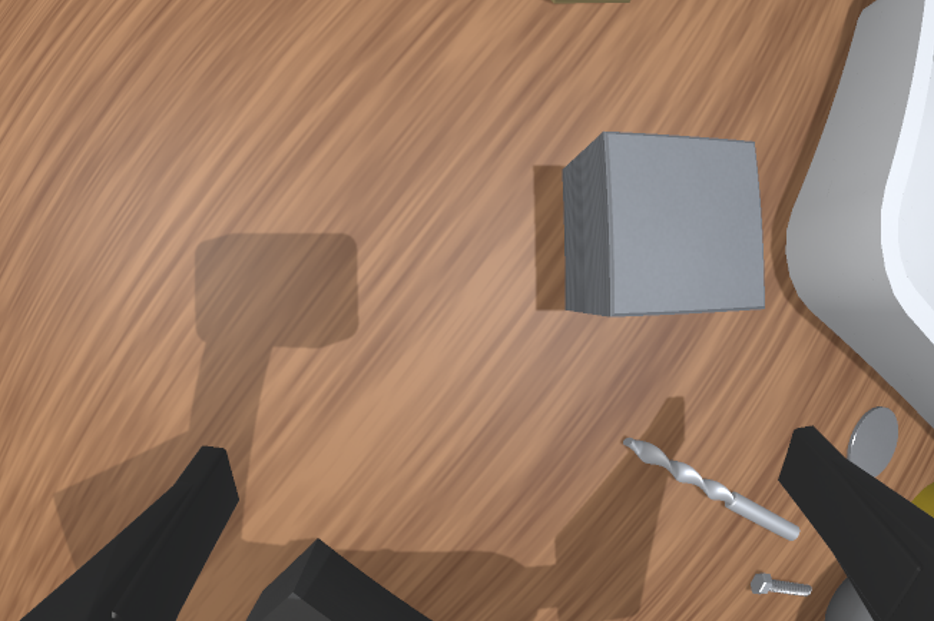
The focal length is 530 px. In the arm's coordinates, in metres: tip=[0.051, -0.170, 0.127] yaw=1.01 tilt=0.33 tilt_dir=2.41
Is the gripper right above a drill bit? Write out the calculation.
Drill bit: at (715, 490)
Spot straight below the gripper: (496, 429)
Gap right in the image ≈ 0.059 m
Gap up in the image ≈ -0.022 m
Image right, in the arm's axes = (cos(yaw), sin(yaw)) = (cos(1.01), sin(1.01)) = (0.532, 0.847)
Image up, in the arm's axes = (-sin(yaw), cos(yaw)) = (-0.847, 0.532)
Move = gap right * image right + gap up * image up = 0.059 * (0.532, 0.847) + (-0.022) * (-0.847, 0.532) = (0.050, 0.038) m
New position = tip + move = (0.051, -0.170) + (0.050, 0.038) = (0.101, -0.132) m
Distance to move = sqrt(0.050^2 + 0.038^2) = 0.063 m
Lined up (within 0.02 m)? 0.063 >= 0.02, so no
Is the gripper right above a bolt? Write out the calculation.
Bolt: at (777, 585)
Spot straight below the gripper: (496, 429)
Gap right in the image ≈ 0.086 m
Gap up in the image ≈ -0.060 m
Image right, in the arm's axes = (cos(yaw), sin(yaw)) = (cos(1.01), sin(1.01)) = (0.532, 0.847)
Image up, in the arm's axes = (-sin(yaw), cos(yaw)) = (-0.847, 0.532)
Move = gap right * image right + gap up * image up = 0.086 * (0.532, 0.847) + (-0.060) * (-0.847, 0.532) = (0.097, 0.041) m
New position = tip + move = (0.051, -0.170) + (0.097, 0.041) = (0.148, -0.129) m
Distance to move = sqrt(0.097^2 + 0.041^2) = 0.105 m
Lined up (within 0.02 m)? 0.105 >= 0.02, so no
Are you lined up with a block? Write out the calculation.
Block: at (662, 226)
Spot straight below the gripper: (496, 429)
Gap right in the image ≈ 0.028 m
Gap up in the image ≈ 0.044 m
Image right, in the arm's axes = (cos(yaw), sin(yaw)) = (cos(1.01), sin(1.01)) = (0.532, 0.847)
Image up, in the arm's axes = (-sin(yaw), cos(yaw)) = (-0.847, 0.532)
Move = gap right * image right + gap up * image up = 0.028 * (0.532, 0.847) + 0.044 * (-0.847, 0.532) = (-0.022, 0.047) m
New position = tip + move = (0.051, -0.170) + (-0.022, 0.047) = (0.029, -0.123) m
Distance to move = sqrt((-0.022)^2 + 0.047^2) = 0.052 m
Lined up (within 0.02 m)? 0.052 >= 0.02, so no
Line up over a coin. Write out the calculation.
Coin: at (874, 441)
Spot straight below the gripper: (496, 429)
Gap right in the image ≈ 0.122 m
Gap up in the image ≈ -0.020 m
Image right, in the arm's axes = (cos(yaw), sin(yaw)) = (cos(1.01), sin(1.01)) = (0.532, 0.847)
Image up, in the arm's axes = (-sin(yaw), cos(yaw)) = (-0.847, 0.532)
Move = gap right * image right + gap up * image up = 0.122 * (0.532, 0.847) + (-0.020) * (-0.847, 0.532) = (0.082, 0.093) m
New position = tip + move = (0.051, -0.170) + (0.082, 0.093) = (0.133, -0.077) m
Distance to move = sqrt(0.082^2 + 0.093^2) = 0.124 m
Lined up before moving (within 0.02 m)? 0.124 >= 0.02, so no
